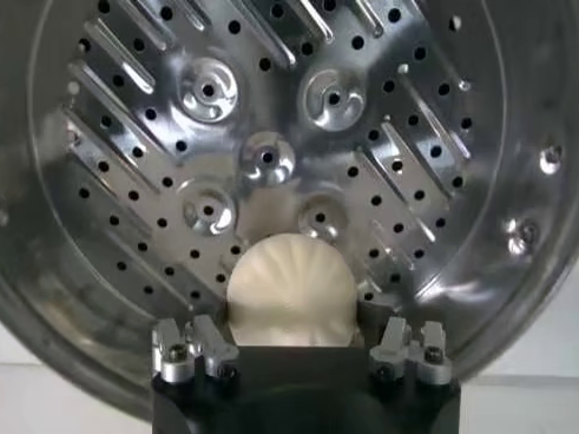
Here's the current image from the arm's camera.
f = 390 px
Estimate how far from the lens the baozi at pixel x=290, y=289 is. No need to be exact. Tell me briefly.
Somewhere near 23 cm.
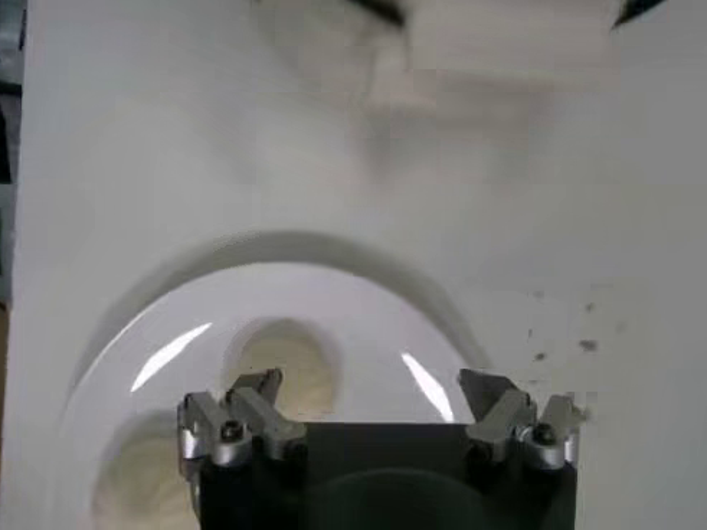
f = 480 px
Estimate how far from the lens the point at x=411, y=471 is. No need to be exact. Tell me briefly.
Somewhere near 14 cm.
